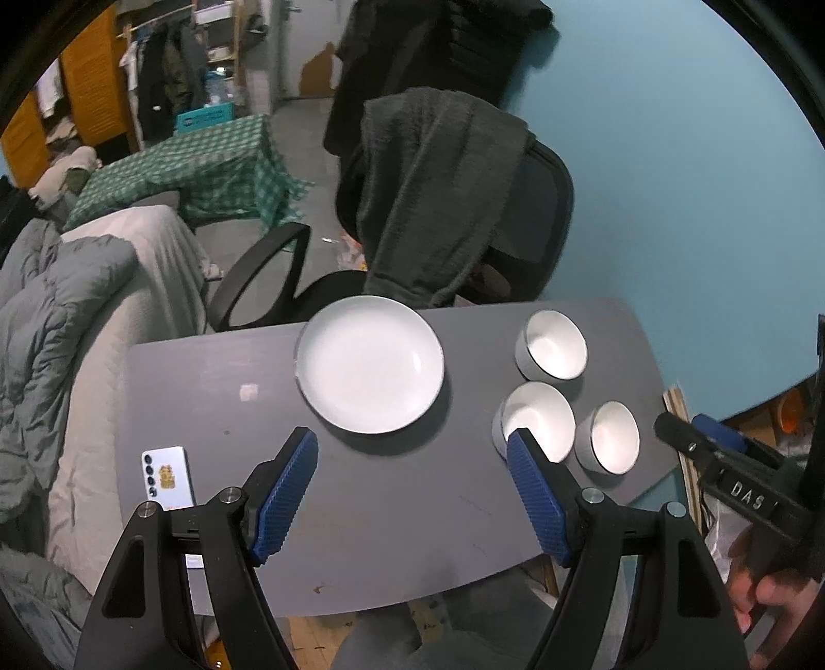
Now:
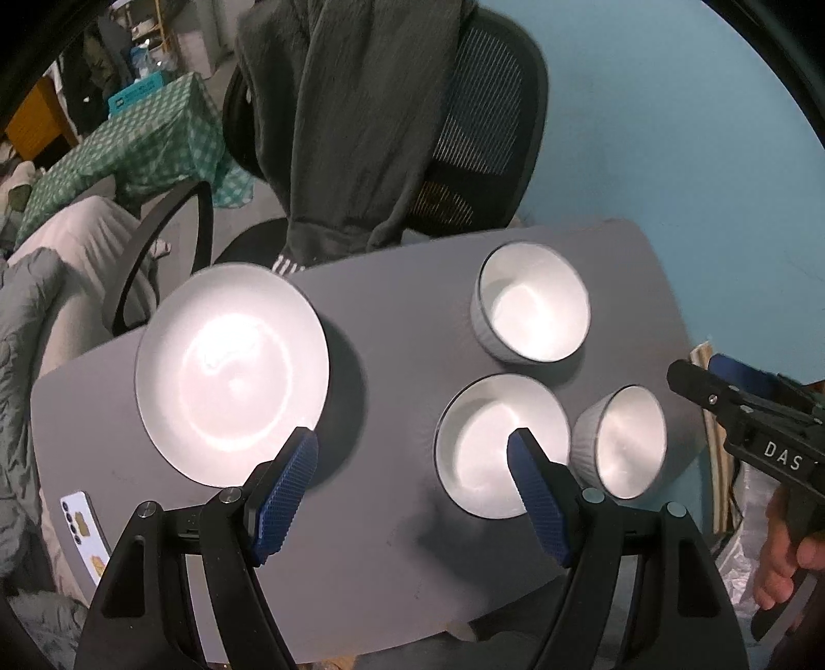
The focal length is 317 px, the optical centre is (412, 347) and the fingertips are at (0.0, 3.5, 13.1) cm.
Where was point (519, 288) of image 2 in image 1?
[543, 339]
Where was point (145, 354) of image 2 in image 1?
[306, 343]
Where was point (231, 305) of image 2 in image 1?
[371, 324]
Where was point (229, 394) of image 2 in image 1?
[361, 379]
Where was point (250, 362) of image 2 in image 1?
[380, 362]
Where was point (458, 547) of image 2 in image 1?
[492, 516]
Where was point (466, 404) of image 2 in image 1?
[511, 404]
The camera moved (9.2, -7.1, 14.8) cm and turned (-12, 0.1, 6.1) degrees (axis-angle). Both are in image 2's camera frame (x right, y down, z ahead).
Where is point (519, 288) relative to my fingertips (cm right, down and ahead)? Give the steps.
Same point in image 1: (543, 339)
Lens distortion: small
Without the rotation = (543, 339) rotated by (12, -0.1, -6.1) degrees = (541, 257)
Parallax in y = 257 − 288 = -31 px
Pixels from centre = 257 − 347 = -90 px
Depth = (focal length × move down − pixels from centre × move ahead) ÷ parallax = (317 × (-7.1) − (-90) × 14.8) ÷ (-31) = (-2250.7 − (-1332)) ÷ (-31) = -918.7 ÷ (-31) = 29.6 cm
Right of the camera ≈ 10.6 cm
Down from the camera ≈ -5.8 cm
From the fingertips = (right, down, depth) − fingertips = (10.6, -5.8, 29.6) − (0.0, 3.5, 13.1) = (10.6, -9.3, 16.5) cm
Is that point where the fingertips would close? no
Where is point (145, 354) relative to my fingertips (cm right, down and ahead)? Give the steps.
Same point in image 1: (306, 343)
Lens distortion: too large to triangulate
Depth ≈ 19.0 cm
Right of the camera ≈ -21.8 cm
Down from the camera ≈ 0.6 cm
From the fingertips = (right, down, depth) − fingertips = (-21.8, 0.6, 19.0) − (0.0, 3.5, 13.1) = (-21.8, -2.9, 5.9) cm
Is that point where the fingertips would close? no
